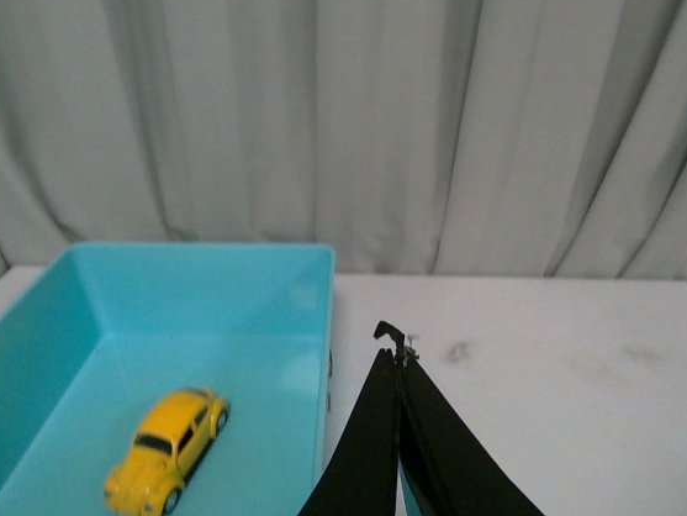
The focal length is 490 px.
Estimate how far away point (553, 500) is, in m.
0.349
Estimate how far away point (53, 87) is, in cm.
45.3
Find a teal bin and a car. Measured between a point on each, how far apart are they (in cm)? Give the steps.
Teal bin: at (125, 324), depth ≈ 48.0 cm
Car: at (172, 441), depth ≈ 33.1 cm
Difference across the image ≈ 11.2 cm
Depth difference = 48.0 - 33.1 = 14.9 cm
Total distance = sqrt(difference across the image^2 + depth difference^2) = sqrt(11.2^2 + 14.9^2) = 18.6 cm
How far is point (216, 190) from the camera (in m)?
0.502
